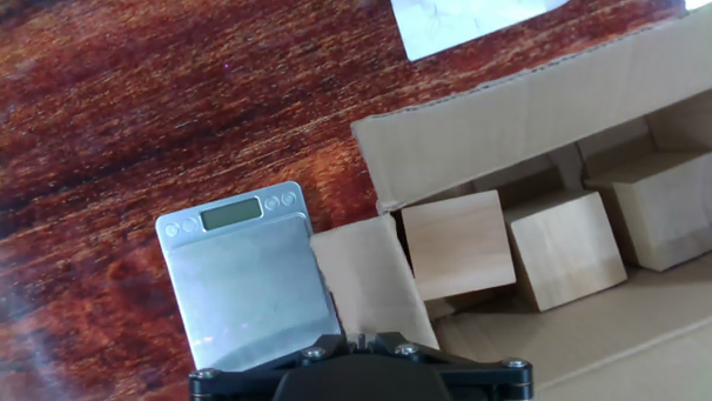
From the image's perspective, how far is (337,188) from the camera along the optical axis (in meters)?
0.392

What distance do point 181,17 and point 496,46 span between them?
0.229 metres

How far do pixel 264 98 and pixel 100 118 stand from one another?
0.119 meters

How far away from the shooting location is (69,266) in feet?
1.287

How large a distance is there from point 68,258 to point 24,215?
4.4 centimetres

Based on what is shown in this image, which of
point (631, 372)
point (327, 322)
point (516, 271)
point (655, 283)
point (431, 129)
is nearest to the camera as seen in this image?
point (431, 129)

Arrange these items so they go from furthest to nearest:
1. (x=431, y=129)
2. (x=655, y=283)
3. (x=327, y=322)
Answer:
(x=327, y=322), (x=655, y=283), (x=431, y=129)

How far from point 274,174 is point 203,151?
0.054 meters

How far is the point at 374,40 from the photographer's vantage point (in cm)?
38.8

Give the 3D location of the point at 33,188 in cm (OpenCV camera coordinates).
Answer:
(-23.4, -0.8, 39.0)

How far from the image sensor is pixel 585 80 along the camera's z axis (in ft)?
0.710

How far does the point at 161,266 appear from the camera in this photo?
0.393 m

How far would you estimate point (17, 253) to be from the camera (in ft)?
1.285

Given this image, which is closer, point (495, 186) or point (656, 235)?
point (656, 235)

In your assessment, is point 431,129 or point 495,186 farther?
point 495,186

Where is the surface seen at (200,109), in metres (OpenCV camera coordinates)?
(-0.113, -0.066, 0.389)

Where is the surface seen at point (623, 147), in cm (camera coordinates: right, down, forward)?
(19.5, -3.9, 38.6)

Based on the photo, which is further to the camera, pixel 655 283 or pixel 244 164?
pixel 244 164

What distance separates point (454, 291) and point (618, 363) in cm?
10.0

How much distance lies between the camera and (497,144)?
0.233 m

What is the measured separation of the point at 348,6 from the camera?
0.387 m

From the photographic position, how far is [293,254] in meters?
0.378

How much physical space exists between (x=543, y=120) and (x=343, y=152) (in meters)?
0.185
